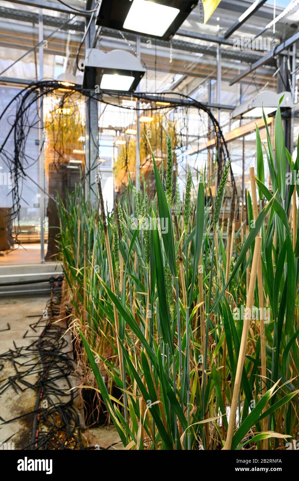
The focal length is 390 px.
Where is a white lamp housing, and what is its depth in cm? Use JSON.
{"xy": [112, 71], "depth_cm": 273.2}
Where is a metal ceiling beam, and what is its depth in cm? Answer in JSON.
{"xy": [186, 45], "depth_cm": 471.9}
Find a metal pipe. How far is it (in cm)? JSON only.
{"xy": [42, 143], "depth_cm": 402.1}
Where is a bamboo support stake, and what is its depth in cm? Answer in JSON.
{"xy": [260, 305], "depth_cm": 110.2}
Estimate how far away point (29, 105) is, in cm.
382.7
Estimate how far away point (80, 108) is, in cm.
417.8
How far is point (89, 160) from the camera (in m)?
4.176
